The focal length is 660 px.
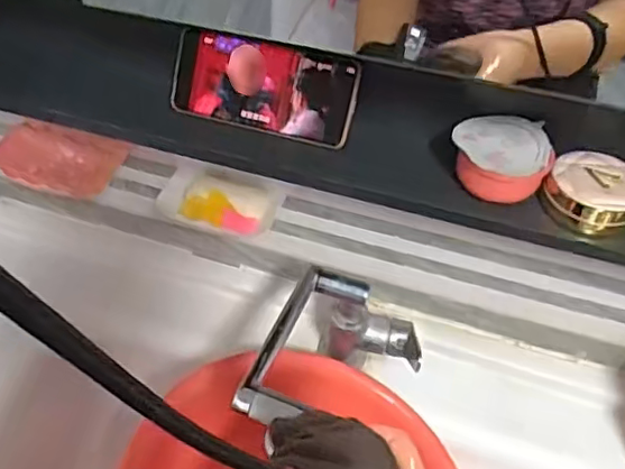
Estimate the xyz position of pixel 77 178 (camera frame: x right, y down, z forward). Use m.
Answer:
(-0.278, -0.066, 0.767)

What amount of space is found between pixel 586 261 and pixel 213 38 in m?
0.438

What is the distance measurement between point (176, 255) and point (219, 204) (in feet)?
0.593

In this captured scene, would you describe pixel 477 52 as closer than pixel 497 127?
No

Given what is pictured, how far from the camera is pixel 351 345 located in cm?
72.8

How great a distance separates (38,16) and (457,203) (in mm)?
510

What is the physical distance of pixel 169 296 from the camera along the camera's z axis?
812 mm

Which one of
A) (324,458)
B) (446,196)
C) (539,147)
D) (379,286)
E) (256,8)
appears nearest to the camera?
(324,458)

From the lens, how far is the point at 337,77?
57.3 cm

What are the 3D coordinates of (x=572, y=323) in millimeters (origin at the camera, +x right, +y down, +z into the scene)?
(286, 98, 748)

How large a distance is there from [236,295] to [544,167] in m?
0.420

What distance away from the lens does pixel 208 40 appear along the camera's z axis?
1.955ft

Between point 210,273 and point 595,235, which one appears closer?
point 595,235

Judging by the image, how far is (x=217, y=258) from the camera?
0.839 m

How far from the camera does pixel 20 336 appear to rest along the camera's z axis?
0.833 meters

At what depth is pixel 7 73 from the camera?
0.737m

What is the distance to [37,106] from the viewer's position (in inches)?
30.53

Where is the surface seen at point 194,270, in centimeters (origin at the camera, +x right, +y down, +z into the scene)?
(-15.0, 4.6, 83.4)

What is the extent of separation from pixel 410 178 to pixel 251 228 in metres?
0.177

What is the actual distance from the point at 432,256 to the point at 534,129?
222 millimetres

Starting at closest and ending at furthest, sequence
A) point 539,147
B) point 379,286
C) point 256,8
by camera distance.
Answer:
point 539,147 < point 379,286 < point 256,8

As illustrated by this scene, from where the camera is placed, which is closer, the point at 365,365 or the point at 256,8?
the point at 365,365

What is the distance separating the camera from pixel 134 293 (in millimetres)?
805
